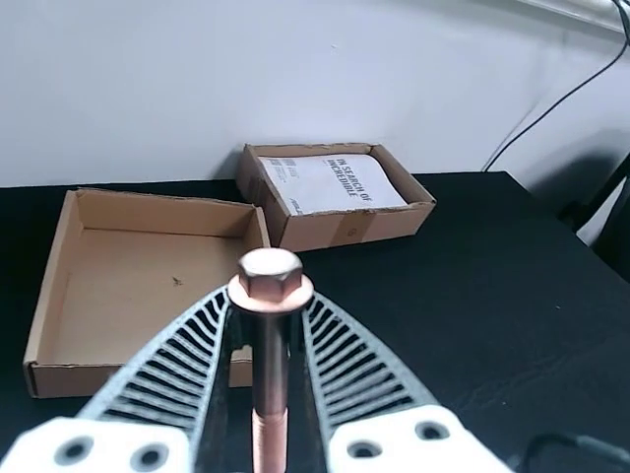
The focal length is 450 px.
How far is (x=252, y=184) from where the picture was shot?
1.797 ft

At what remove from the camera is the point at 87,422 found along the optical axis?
0.077 metres

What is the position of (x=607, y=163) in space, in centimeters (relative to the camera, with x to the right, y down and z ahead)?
(64.8, -14.6, 96.2)

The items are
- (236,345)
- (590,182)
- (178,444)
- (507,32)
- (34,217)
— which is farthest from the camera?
(590,182)

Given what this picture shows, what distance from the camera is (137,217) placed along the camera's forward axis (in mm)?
460

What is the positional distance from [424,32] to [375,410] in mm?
563

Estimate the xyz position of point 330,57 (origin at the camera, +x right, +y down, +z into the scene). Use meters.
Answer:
(0.029, -0.204, 0.528)

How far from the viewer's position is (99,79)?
1.434 feet

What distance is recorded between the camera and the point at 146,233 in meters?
0.472

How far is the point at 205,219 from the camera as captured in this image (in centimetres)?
48.5

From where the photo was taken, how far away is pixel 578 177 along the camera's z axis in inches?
37.79

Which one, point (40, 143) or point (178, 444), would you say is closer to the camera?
point (178, 444)

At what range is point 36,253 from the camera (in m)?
0.420

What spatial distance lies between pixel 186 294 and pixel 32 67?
0.813 ft

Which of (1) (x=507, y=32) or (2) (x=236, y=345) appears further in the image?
(1) (x=507, y=32)

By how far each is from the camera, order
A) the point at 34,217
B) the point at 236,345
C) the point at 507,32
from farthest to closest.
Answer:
the point at 507,32
the point at 34,217
the point at 236,345

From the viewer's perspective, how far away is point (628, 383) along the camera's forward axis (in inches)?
20.77

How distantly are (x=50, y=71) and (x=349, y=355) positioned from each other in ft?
1.426

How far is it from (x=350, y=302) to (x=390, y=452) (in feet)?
1.352

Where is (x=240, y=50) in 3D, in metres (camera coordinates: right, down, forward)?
(-0.069, -0.191, 0.477)

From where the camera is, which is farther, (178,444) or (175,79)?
(175,79)

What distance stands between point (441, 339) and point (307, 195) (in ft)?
0.731

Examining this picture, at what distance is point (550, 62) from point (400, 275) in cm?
42.9
